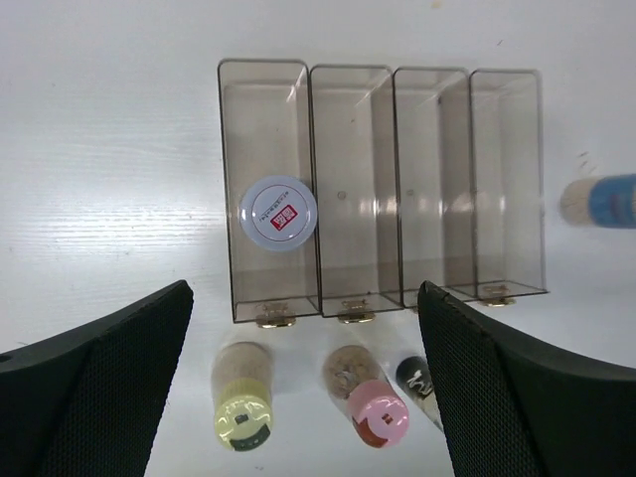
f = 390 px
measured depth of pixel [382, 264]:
43.1 cm.
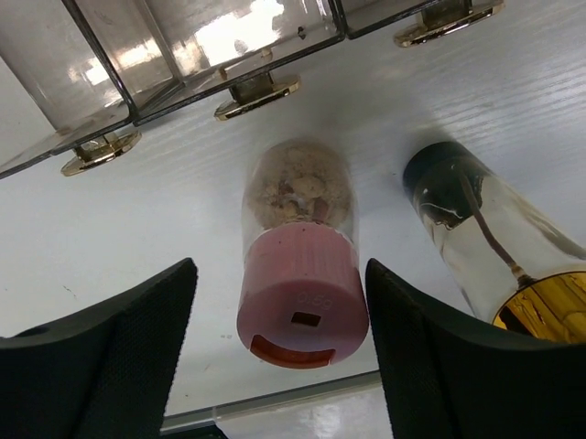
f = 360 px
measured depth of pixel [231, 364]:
30.4 cm.
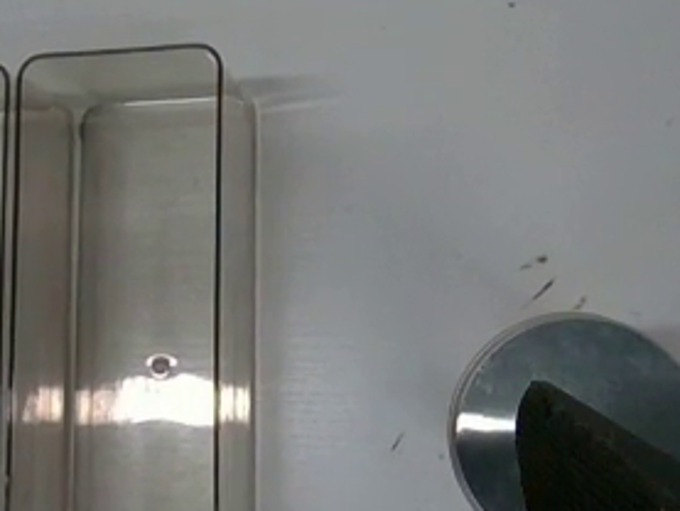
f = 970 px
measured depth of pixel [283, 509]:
37.7 cm.
